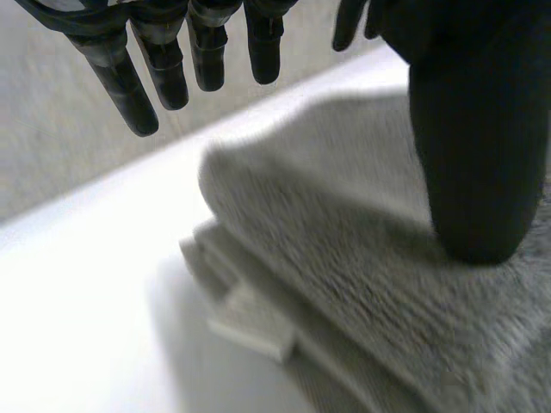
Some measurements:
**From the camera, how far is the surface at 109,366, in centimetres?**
29.6

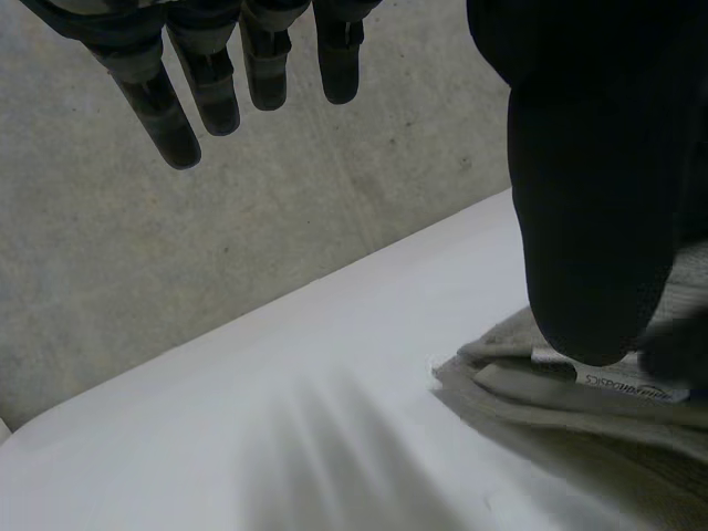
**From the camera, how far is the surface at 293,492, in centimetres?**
24.5

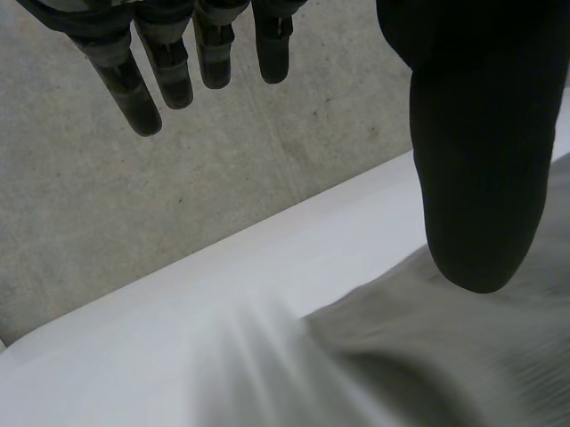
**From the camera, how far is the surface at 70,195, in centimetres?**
58.8

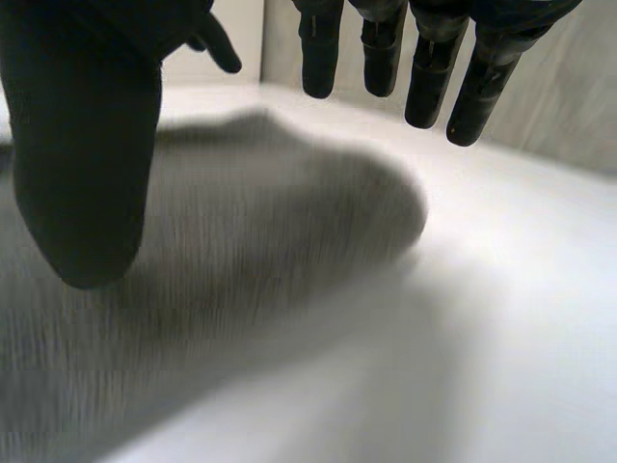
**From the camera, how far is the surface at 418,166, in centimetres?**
43.8

